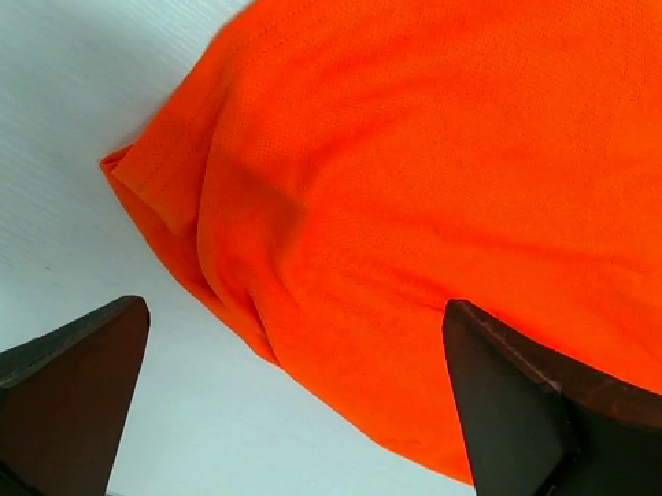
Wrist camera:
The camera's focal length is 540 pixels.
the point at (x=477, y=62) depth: 23.2 centimeters
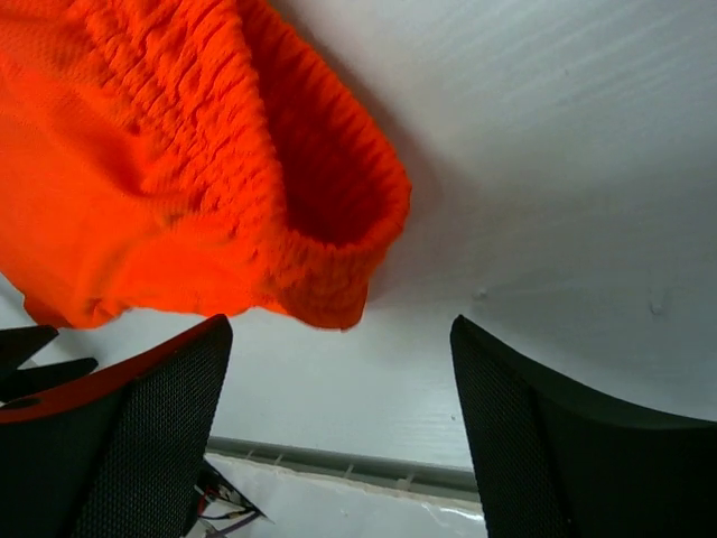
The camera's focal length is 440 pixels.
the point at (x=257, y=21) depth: 11.3 centimeters
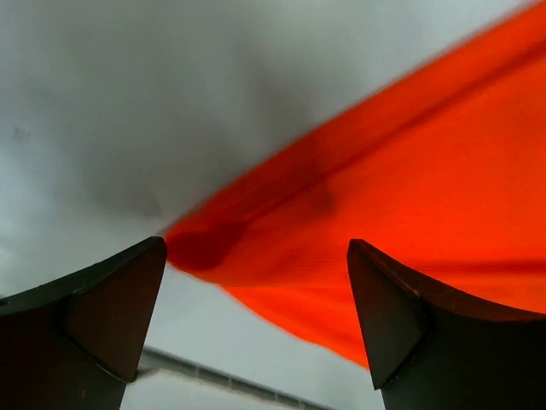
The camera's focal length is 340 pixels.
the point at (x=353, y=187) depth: 15.2 centimeters
